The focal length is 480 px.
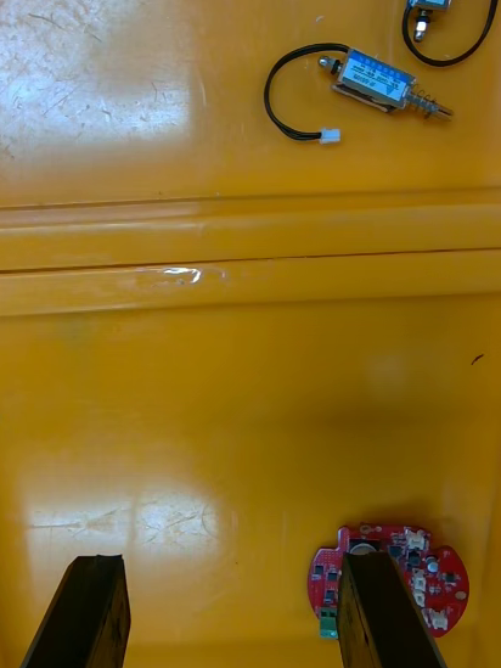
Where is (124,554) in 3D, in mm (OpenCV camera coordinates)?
(-74, 129, 275)

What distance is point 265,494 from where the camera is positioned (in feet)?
0.871

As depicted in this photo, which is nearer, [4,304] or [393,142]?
[4,304]

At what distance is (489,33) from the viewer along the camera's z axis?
20.6 cm

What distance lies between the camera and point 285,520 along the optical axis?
0.888 ft

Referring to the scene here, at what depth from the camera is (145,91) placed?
0.680 ft

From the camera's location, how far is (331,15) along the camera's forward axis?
20.2 centimetres

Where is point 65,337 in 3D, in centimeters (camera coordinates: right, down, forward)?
(-9.3, 0.2, 23.6)

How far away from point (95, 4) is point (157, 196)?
0.080 m

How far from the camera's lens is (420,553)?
0.863 feet

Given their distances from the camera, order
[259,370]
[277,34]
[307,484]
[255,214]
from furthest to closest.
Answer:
[307,484] → [259,370] → [277,34] → [255,214]

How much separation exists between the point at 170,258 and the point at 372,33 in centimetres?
13.5

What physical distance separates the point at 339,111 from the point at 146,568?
26.6cm

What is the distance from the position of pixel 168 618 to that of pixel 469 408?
21.8cm

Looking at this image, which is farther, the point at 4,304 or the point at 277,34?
the point at 277,34

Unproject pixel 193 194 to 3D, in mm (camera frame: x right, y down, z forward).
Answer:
(-26, -64, 219)

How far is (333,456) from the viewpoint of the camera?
0.260 m

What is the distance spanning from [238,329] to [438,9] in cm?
15.6

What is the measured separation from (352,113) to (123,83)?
101 millimetres

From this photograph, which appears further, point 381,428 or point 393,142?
point 381,428

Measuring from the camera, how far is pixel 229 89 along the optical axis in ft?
0.683

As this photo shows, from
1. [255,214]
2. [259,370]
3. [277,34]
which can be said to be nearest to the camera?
[255,214]

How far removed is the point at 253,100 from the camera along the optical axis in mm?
210
